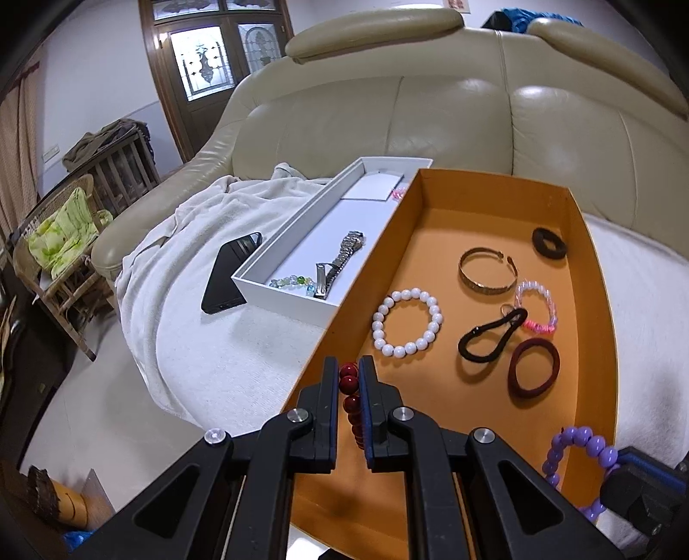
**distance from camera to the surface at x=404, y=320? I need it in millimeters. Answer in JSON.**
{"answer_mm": 225}

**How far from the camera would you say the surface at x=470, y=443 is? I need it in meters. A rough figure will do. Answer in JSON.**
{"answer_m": 0.06}

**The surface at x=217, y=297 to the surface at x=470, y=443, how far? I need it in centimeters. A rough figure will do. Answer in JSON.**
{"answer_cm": 30}

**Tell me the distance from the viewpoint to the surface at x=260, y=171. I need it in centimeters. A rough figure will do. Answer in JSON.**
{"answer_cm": 60}

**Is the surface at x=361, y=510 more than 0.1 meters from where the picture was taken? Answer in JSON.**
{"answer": true}

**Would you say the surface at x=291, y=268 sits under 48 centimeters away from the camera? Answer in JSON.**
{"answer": true}

